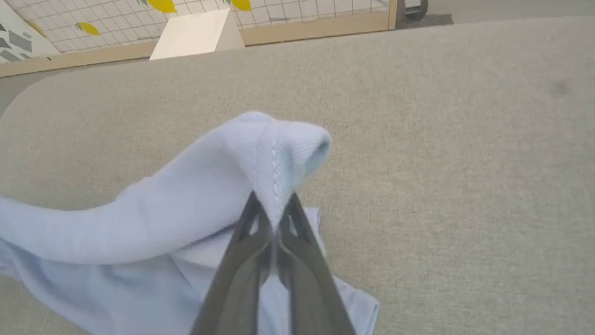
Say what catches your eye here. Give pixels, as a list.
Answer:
- garment (162, 218)

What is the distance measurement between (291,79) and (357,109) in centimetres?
9.5

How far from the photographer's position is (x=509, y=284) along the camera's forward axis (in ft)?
0.808

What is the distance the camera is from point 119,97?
43.8 cm

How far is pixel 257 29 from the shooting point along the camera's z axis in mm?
917

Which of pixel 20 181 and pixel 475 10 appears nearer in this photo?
pixel 20 181

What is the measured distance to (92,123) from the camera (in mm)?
421

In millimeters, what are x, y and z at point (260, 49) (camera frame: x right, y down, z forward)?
(-53, -166, 429)

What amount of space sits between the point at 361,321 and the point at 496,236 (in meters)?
0.128

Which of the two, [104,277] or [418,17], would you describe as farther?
[418,17]

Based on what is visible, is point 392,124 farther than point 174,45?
No

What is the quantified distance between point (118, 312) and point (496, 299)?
0.312 metres

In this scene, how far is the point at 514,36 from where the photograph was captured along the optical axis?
1.196 feet

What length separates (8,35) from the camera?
3.334 ft

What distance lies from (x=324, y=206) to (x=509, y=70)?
0.241 meters

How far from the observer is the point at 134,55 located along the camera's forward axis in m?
1.057

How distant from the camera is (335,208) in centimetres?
29.4

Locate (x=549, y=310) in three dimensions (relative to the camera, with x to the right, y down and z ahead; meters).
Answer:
(0.181, 0.103, 0.235)
